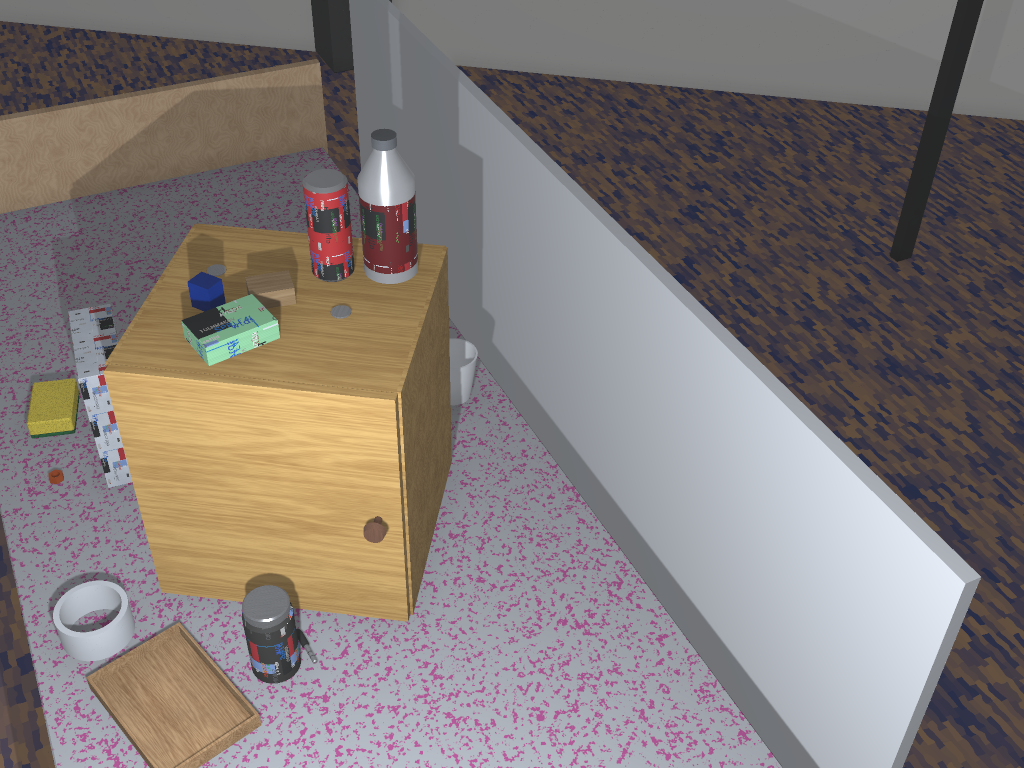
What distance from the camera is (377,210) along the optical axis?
4.578ft

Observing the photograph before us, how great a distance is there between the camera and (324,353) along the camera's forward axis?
1.353 metres

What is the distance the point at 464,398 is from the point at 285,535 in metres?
0.489

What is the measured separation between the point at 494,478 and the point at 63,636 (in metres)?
0.628

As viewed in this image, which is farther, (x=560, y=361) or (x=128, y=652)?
(x=560, y=361)

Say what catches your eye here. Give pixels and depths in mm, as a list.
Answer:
- sponge (53, 408): 1801 mm
- jar (271, 634): 1394 mm

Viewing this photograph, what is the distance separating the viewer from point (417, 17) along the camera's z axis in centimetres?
434.3

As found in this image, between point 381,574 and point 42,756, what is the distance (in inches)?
41.93

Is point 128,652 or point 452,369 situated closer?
point 128,652

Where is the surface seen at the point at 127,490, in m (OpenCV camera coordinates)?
(-0.560, 0.155, 1.713)

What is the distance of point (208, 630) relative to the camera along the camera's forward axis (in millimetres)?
1521

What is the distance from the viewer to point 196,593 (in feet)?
5.105

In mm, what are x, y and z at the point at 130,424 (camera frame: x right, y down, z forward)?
(-445, 47, 1370)

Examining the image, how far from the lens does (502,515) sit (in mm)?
1688

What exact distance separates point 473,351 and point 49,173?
3.292ft

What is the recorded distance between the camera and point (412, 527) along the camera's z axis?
1471 millimetres

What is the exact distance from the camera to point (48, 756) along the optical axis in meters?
2.155

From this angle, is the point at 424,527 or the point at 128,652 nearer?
the point at 128,652
